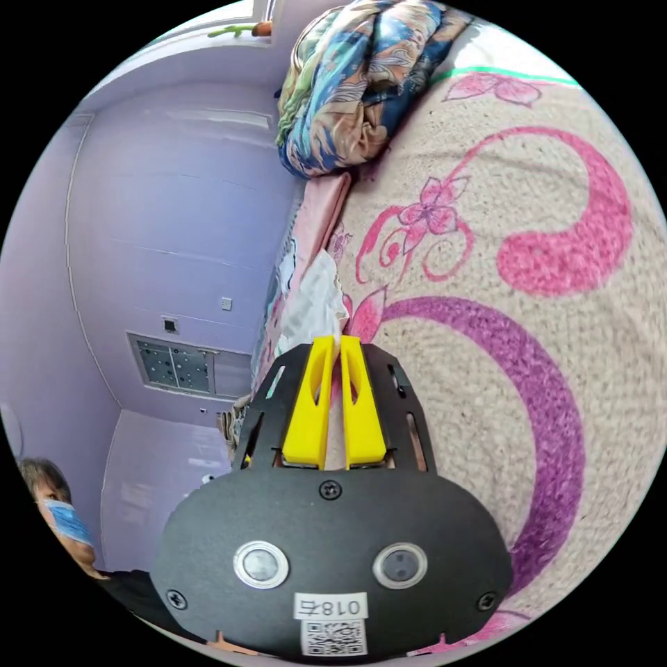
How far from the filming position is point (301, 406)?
7.6 cm

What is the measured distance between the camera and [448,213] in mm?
95

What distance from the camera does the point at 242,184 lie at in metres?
0.920

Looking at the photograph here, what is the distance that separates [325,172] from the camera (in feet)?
1.000

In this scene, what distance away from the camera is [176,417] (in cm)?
222.7

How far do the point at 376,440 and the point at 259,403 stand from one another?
0.049 metres

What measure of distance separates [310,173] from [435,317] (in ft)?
1.657

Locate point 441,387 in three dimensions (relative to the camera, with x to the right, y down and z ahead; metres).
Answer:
(0.052, 0.022, 0.087)

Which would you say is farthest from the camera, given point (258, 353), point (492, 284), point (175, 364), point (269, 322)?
point (175, 364)

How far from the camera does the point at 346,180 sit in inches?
9.08

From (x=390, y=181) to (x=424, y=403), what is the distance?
0.205 meters

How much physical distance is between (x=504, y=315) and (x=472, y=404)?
0.040 m

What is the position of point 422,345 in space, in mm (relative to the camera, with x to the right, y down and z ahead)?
(48, 2, 104)

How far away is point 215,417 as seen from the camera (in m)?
2.404

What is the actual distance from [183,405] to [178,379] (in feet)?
1.757

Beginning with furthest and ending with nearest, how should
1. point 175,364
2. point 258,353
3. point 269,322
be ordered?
point 175,364 → point 258,353 → point 269,322

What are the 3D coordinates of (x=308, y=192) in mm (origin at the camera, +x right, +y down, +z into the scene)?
(-75, -408, 445)

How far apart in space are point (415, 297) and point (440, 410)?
0.223ft

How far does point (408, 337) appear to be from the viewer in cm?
11.4

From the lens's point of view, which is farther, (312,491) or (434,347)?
(434,347)

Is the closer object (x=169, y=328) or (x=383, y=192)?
(x=383, y=192)

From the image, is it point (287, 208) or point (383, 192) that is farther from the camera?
point (287, 208)

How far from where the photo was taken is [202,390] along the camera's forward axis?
2.063 meters
